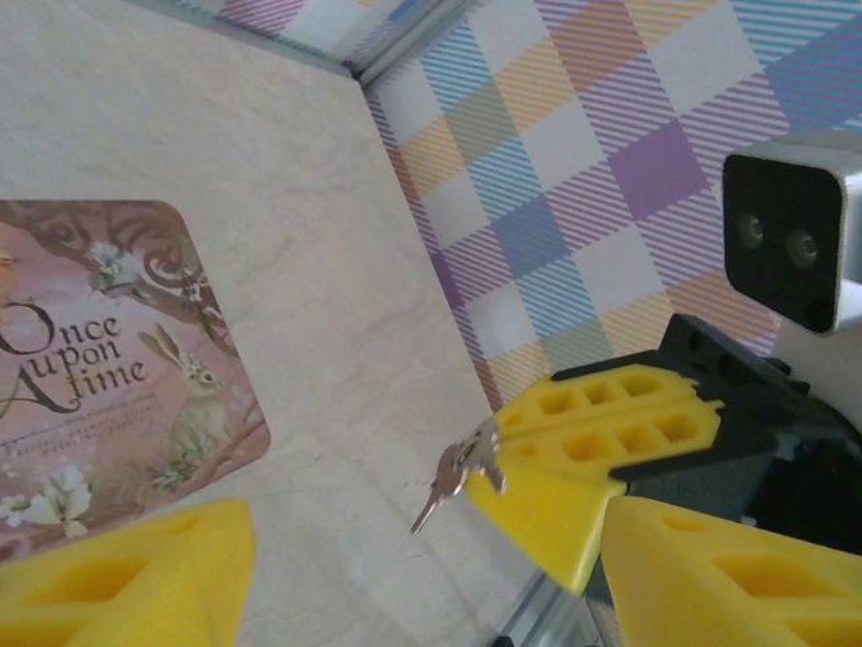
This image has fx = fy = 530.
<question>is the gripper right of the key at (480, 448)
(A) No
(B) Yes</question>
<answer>A</answer>
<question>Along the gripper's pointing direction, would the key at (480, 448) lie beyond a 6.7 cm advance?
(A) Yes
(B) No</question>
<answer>B</answer>
